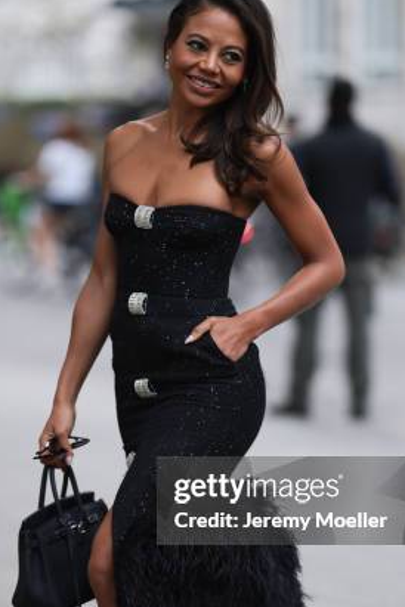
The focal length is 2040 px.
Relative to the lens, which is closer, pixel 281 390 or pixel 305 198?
pixel 305 198

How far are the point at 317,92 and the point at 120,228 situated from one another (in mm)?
31971

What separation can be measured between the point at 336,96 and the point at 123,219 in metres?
7.04

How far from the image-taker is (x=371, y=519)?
762 centimetres

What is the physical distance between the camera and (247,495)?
175 inches

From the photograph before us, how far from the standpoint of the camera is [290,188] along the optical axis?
4.43m

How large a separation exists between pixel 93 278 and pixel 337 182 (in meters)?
6.73

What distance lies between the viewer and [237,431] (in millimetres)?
4381

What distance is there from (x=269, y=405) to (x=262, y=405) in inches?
288

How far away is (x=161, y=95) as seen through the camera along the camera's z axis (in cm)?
2424

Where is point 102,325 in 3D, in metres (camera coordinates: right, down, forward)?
(-0.22, 0.05, 4.57)

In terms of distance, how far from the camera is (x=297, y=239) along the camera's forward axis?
14.8 ft

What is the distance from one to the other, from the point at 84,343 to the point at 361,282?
270 inches

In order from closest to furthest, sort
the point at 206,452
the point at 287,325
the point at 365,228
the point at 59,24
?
1. the point at 206,452
2. the point at 365,228
3. the point at 287,325
4. the point at 59,24

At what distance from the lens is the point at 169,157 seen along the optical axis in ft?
14.6

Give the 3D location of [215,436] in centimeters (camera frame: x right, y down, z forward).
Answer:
(3, 28, 433)

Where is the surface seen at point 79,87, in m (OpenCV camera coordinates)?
(-3.12, -5.46, 51.87)

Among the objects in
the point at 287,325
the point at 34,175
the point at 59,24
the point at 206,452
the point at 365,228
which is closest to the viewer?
the point at 206,452

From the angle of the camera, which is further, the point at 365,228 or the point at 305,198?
the point at 365,228

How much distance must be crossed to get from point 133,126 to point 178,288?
0.42 m

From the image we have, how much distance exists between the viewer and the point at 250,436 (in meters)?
4.43

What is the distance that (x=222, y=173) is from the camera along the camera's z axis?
4374 mm
